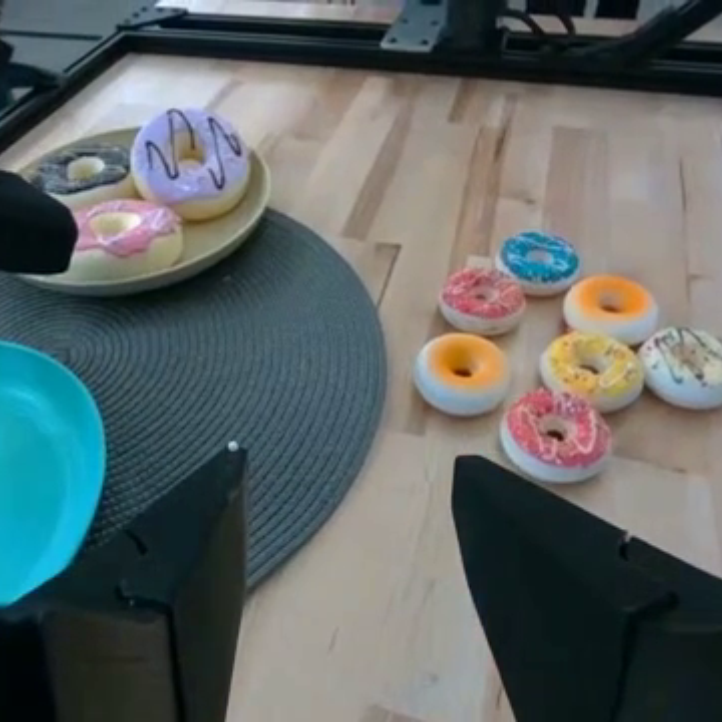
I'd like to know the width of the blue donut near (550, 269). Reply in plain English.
A grasp on the blue donut near (550, 269) requires a jaw opening of about 46 millimeters.

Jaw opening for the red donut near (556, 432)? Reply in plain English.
The span of the red donut near (556, 432) from edge to edge is 49 millimeters.

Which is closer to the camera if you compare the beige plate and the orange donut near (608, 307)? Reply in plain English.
Comparing the beige plate with the orange donut near (608, 307), the nearer to the camera is the orange donut.

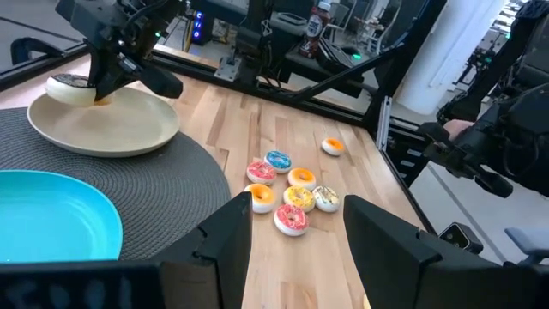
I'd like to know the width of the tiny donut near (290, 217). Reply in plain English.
A grasp on the tiny donut near (290, 217) requires a jaw opening of about 46 millimeters.

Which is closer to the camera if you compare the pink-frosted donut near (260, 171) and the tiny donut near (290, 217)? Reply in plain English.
Comparing the pink-frosted donut near (260, 171) with the tiny donut near (290, 217), the nearer to the camera is the tiny donut.

